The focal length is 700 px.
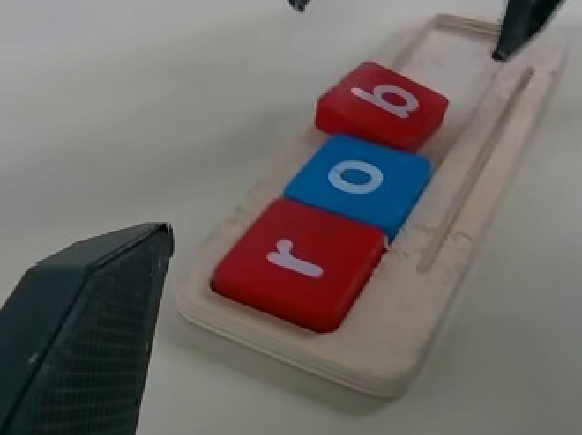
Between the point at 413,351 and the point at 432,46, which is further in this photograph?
the point at 432,46

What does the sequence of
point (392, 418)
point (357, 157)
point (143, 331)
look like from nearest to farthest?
point (143, 331)
point (392, 418)
point (357, 157)

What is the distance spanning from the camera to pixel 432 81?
0.22m

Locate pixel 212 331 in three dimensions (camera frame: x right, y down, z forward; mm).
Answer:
(-17, 26, 157)

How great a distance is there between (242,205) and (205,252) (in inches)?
0.75

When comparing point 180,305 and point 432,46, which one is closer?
point 180,305

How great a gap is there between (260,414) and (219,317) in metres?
0.02

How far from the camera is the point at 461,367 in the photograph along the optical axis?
14.6 cm

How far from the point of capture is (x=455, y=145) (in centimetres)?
19.6

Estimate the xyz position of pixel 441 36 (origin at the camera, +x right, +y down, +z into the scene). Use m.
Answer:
(0.054, -0.065, 0.243)

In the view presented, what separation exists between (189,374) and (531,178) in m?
0.11

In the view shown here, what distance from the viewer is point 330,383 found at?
0.478ft

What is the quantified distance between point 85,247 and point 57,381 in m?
0.02

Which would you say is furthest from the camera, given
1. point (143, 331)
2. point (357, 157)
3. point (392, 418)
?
point (357, 157)

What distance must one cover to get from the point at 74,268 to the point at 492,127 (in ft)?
0.50

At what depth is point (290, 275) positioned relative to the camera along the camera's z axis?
153mm

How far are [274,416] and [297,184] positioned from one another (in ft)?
0.20

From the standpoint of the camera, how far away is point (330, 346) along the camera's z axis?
0.471ft

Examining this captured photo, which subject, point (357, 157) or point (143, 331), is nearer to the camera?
point (143, 331)

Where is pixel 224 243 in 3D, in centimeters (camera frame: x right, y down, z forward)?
(-1.5, 0.6, 16.8)

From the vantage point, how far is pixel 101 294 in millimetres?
78

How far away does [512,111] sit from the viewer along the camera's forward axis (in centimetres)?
20.6

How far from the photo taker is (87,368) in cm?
7.4
